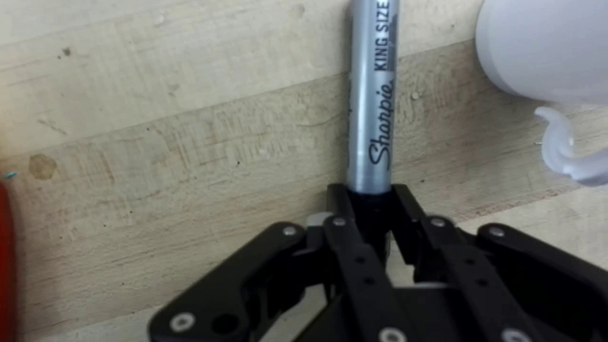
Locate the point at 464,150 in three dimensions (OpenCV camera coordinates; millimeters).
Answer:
(83, -11, 183)

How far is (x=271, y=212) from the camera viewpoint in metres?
0.18

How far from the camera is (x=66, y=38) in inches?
6.00

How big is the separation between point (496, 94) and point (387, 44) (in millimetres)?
71

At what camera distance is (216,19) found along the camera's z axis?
0.515ft

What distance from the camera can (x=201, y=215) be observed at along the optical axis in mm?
176

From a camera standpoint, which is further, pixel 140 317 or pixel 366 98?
pixel 140 317

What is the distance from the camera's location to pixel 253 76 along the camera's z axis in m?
0.16

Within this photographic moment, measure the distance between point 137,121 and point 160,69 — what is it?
0.03 metres

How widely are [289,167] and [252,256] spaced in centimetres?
7.5

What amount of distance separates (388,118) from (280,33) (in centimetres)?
6.3

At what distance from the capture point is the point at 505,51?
0.490 ft

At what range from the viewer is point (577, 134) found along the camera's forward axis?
187mm

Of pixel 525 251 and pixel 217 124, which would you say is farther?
pixel 217 124

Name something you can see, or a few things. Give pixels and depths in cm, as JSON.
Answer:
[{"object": "worktop", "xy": [189, 156], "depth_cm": 16.9}, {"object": "marker", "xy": [372, 109], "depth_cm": 15.0}]

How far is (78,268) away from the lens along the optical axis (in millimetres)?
176

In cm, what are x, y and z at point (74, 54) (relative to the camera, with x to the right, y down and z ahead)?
(-10.3, -5.2, 15.4)
